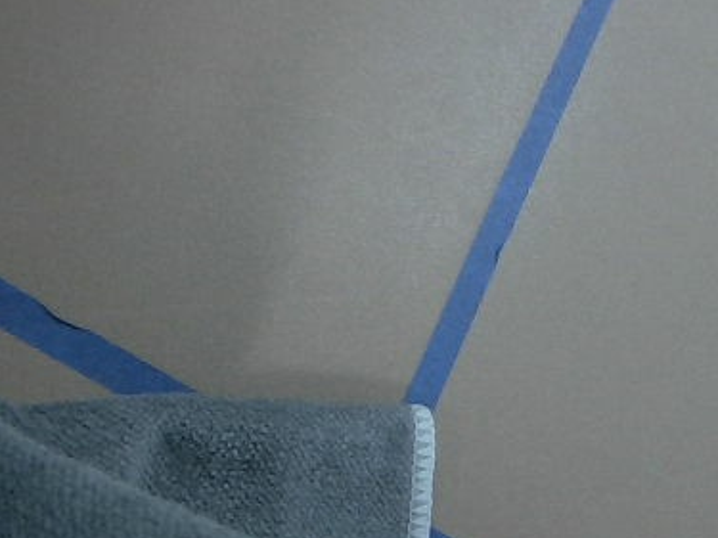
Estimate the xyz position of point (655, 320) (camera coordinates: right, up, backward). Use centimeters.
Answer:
(9.5, -1.6, -28.8)

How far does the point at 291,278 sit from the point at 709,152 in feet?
0.52

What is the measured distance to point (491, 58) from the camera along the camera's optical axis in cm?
27.5

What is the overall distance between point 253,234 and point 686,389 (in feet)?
0.49

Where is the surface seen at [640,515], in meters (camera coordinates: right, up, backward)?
(0.085, -0.075, -0.276)

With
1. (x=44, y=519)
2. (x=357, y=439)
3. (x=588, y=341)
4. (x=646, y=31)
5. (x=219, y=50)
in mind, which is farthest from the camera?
(x=646, y=31)

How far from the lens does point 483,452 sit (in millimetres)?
257

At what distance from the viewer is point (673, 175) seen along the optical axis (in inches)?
11.75

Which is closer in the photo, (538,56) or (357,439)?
(357,439)

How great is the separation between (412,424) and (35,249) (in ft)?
0.34

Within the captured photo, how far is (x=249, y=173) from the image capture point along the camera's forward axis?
239 mm

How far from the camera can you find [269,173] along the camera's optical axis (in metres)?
0.24

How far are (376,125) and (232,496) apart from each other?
0.365ft

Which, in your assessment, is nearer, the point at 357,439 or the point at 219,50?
the point at 357,439

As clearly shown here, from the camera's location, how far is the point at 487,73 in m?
0.27

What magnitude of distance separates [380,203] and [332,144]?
0.071 feet

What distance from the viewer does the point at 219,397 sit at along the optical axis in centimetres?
22.8

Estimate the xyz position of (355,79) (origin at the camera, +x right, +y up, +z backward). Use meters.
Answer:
(-0.001, 0.055, -0.256)

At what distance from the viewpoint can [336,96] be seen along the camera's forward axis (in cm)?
25.2

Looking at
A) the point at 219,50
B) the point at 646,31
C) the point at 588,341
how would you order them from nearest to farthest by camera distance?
1. the point at 219,50
2. the point at 588,341
3. the point at 646,31

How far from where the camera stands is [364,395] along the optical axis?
0.24 metres

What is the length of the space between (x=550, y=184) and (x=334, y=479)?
0.12 meters

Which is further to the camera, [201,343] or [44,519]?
[201,343]
